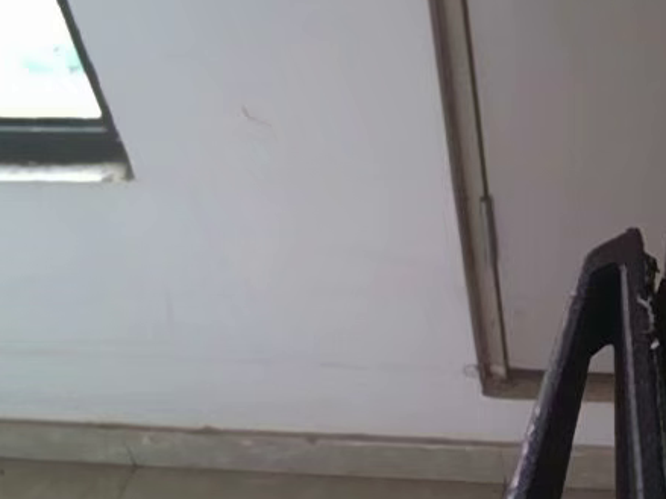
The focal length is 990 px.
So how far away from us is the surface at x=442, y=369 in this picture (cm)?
137.6 centimetres
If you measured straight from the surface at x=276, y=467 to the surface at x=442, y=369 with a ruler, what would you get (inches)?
13.6 inches
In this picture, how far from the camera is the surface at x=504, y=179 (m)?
1.198 metres
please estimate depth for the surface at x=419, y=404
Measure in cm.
142.5 centimetres
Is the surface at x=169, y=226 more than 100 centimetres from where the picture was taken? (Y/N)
Y
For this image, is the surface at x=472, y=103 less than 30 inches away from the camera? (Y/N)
N
